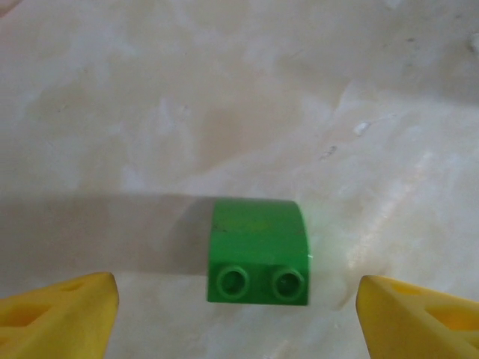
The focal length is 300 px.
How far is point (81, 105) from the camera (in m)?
0.120
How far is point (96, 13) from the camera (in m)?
0.121
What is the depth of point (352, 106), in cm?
12.0
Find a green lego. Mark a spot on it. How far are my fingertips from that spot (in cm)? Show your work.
Where the fingertips would meet: pixel (237, 289), depth ~ 9.4 cm
Green lego: pixel (257, 239), depth ~ 9.3 cm
Ahead = object depth - fingertip depth = 9.3 - 9.4 = -0.1 cm
Right of the fingertips ~ 0.7 cm
Down from the fingertips ~ -1.6 cm
Total distance = sqrt(ahead**2 + right**2 + down**2) = sqrt((-0.1)**2 + 0.7**2 + (-1.6)**2) = 1.7 cm
